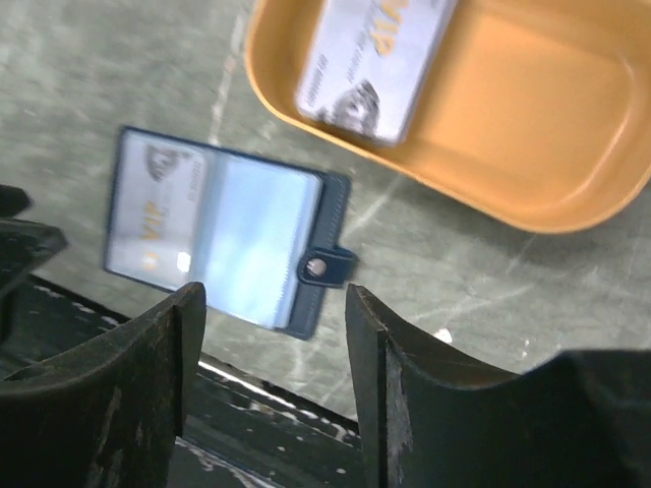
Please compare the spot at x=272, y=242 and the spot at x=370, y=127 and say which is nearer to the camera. spot at x=370, y=127
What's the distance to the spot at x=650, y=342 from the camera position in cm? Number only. 23.5
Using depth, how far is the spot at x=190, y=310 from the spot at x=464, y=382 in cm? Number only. 9.4
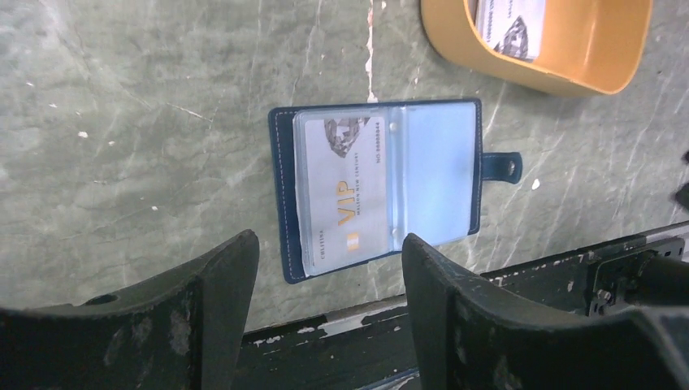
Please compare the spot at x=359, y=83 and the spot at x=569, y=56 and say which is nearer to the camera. spot at x=359, y=83
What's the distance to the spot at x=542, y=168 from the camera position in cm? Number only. 30.7
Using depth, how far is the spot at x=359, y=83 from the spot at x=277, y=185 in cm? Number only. 8.0
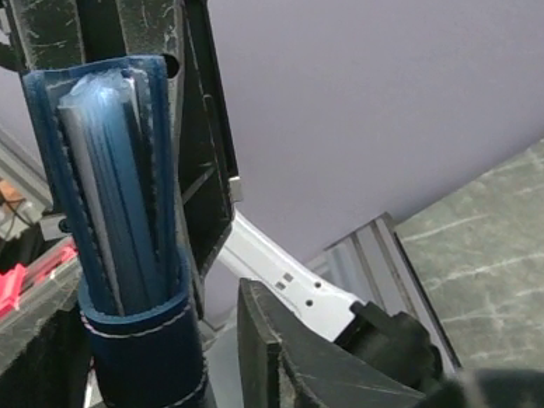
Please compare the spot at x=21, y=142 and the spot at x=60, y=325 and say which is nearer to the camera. spot at x=60, y=325
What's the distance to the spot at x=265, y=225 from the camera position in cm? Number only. 81.0
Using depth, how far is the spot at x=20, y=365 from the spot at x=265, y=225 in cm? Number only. 71.9
